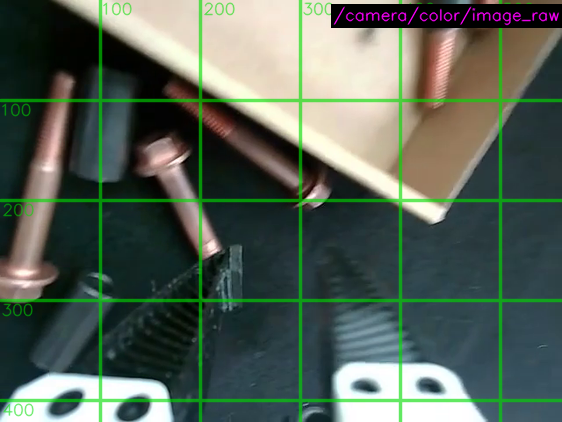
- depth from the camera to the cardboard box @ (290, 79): 14.4 centimetres
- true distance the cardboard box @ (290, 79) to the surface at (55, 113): 7.7 centimetres
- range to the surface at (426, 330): 20.8 centimetres
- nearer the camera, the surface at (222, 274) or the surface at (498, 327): The surface at (222, 274)
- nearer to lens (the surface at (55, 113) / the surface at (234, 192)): The surface at (55, 113)
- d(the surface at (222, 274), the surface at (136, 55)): 7.5 centimetres
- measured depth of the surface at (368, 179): 12.2 centimetres
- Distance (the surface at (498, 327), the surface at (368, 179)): 16.2 centimetres
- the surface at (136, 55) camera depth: 12.8 centimetres
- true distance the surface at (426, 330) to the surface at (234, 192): 13.0 centimetres
